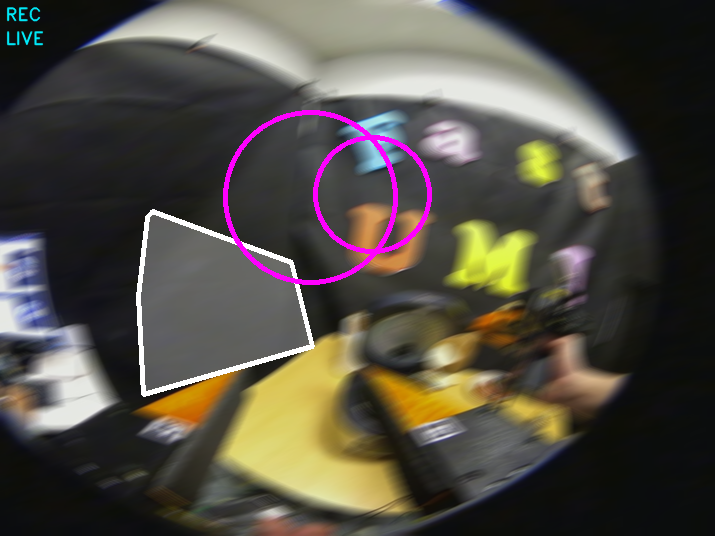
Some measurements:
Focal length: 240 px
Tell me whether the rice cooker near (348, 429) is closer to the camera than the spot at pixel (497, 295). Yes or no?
yes
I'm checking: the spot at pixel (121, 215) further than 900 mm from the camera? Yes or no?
no
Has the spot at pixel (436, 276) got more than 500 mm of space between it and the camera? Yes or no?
yes
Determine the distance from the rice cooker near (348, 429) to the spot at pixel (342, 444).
About 66 mm.
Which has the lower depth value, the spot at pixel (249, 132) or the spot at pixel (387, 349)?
The spot at pixel (387, 349), by the look of it.
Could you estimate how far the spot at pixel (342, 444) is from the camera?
Roughly 345 mm.
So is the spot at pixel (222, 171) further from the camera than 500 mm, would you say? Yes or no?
yes
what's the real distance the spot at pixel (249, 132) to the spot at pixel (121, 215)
About 599 mm apart.
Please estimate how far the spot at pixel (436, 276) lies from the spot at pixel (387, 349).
About 540 mm.
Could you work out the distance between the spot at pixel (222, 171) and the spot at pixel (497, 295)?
1209 mm
